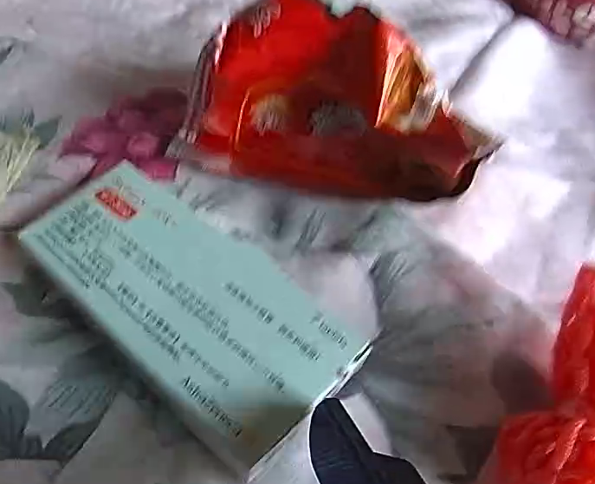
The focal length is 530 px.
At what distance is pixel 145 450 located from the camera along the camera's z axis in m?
0.131

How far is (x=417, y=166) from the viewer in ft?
0.573

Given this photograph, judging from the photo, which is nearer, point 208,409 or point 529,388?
point 208,409

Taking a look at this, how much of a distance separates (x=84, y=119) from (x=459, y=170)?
154 millimetres

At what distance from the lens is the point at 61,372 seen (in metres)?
0.142

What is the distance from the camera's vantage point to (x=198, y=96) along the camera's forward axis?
0.613 feet

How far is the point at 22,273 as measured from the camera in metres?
0.161

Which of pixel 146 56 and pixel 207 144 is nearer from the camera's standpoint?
pixel 207 144

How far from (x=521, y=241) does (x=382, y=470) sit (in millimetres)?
138

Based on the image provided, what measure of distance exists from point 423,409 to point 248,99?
0.118 meters

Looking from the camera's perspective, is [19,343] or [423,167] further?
[423,167]

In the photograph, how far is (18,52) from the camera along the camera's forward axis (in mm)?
251

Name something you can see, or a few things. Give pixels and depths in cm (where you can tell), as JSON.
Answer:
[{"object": "bunched red plastic mesh", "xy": [588, 399]}, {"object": "pale green cardboard box", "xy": [190, 312], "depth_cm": 14.3}, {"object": "glossy red foil wrapper", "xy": [320, 113], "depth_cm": 19.1}]

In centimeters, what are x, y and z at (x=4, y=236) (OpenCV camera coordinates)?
(-10.4, -0.3, 17.0)

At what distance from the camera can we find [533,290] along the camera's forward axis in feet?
0.606

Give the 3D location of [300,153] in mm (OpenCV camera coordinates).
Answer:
(2, -32, 193)

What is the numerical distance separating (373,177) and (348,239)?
0.024 meters

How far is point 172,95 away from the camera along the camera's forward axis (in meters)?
0.225
